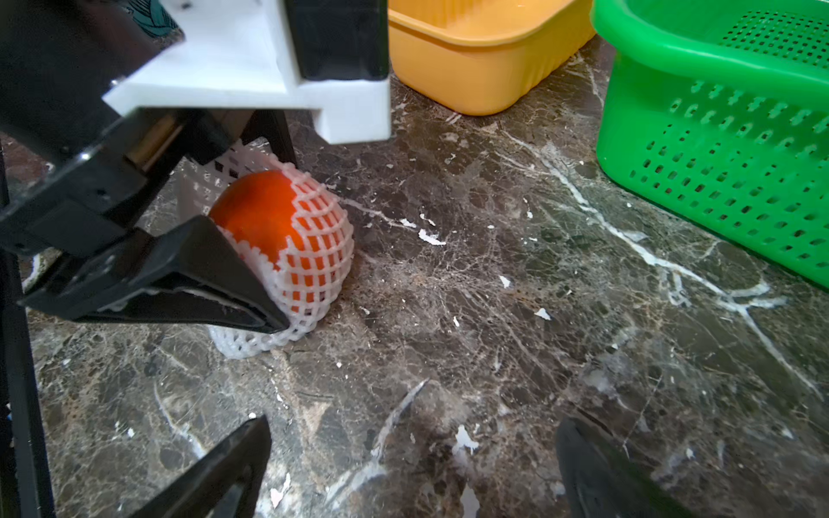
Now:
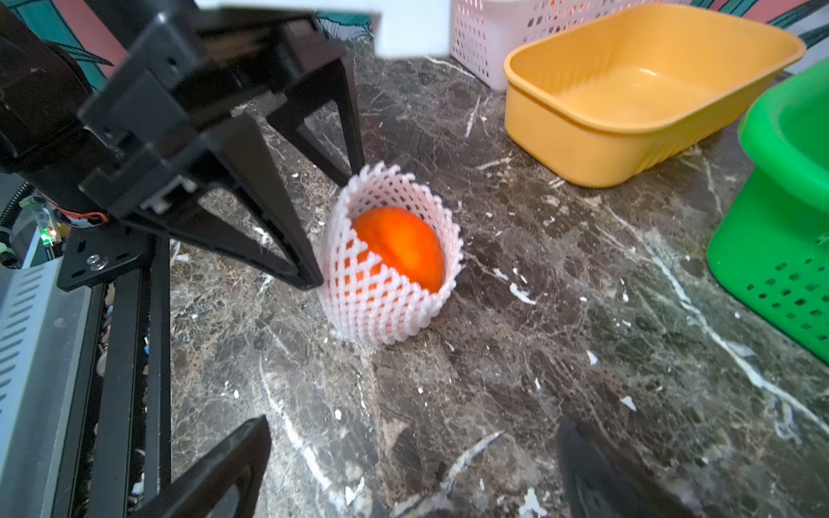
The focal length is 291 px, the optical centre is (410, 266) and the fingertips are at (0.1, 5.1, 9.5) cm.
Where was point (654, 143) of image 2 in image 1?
[532, 52]
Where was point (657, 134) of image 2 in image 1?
[531, 40]
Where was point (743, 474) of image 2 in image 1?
[647, 348]
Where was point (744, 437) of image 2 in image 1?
[645, 314]
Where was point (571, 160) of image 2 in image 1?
[461, 90]
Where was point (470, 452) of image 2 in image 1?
[398, 410]
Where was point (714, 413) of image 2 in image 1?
[618, 300]
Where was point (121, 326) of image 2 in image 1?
out of view
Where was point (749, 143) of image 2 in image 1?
[601, 24]
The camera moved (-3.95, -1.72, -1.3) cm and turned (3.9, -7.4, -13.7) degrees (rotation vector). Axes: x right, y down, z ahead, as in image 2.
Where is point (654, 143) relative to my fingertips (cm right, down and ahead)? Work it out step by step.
Same point in image 1: (532, 52)
Lens distortion: small, but non-square pixels can throw off triangulation
Estimated depth ≈ 22.4 cm
Right of the camera ≈ 18.9 cm
Down from the camera ≈ -8.9 cm
From the fingertips = (right, down, depth) - fingertips = (18.9, -8.9, 22.4) - (0.1, 5.1, 9.5) = (18.8, -14.0, 12.9) cm
Between the fingers? no
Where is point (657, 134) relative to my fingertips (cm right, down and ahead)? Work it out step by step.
Same point in image 1: (531, 40)
Lens distortion: small, but non-square pixels can throw off triangulation
Estimated depth ≈ 21.5 cm
Right of the camera ≈ 18.4 cm
Down from the camera ≈ -9.2 cm
From the fingertips = (right, down, depth) - fingertips = (18.4, -9.2, 21.5) - (0.1, 5.1, 9.5) = (18.3, -14.3, 12.0) cm
Between the fingers? no
